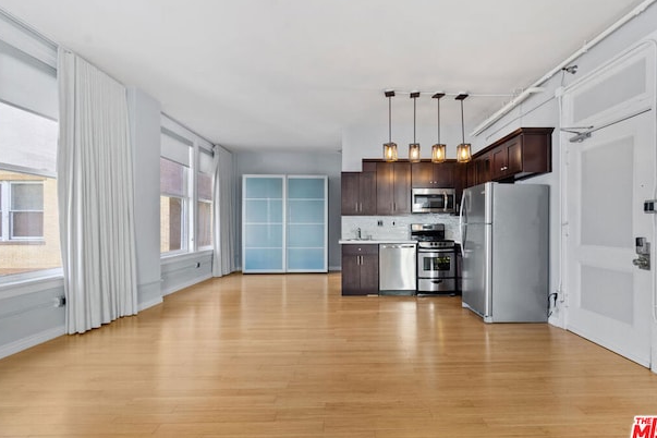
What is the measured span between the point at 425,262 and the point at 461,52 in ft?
10.7

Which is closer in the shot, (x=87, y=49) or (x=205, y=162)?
(x=87, y=49)

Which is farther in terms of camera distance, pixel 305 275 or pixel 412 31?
pixel 305 275

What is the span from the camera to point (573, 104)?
3895 mm

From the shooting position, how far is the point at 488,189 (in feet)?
14.3

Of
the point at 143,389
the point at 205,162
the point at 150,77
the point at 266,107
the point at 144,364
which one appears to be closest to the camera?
the point at 143,389

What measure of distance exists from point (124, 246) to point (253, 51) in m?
2.81

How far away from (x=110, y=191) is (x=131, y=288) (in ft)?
4.05

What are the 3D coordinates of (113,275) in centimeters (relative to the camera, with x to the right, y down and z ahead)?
(-252, 66, 444)

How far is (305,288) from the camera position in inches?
266

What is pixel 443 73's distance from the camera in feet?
14.1

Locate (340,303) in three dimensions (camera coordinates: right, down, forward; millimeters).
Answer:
(178, 1232, 5445)

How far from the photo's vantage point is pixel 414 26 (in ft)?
10.8

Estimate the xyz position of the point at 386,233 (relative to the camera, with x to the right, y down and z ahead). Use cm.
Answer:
(107, 27, 685)

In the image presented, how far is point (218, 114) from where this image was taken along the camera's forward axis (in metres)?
6.03

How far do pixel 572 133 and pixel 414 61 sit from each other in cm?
182

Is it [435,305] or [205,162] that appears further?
[205,162]

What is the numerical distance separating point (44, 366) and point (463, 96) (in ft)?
17.5

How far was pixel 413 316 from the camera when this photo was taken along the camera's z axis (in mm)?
4614

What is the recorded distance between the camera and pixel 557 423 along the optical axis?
6.87ft

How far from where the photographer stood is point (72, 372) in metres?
2.90

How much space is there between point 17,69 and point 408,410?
172 inches

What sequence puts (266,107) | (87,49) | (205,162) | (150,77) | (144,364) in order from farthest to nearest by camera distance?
(205,162) > (266,107) > (150,77) > (87,49) > (144,364)
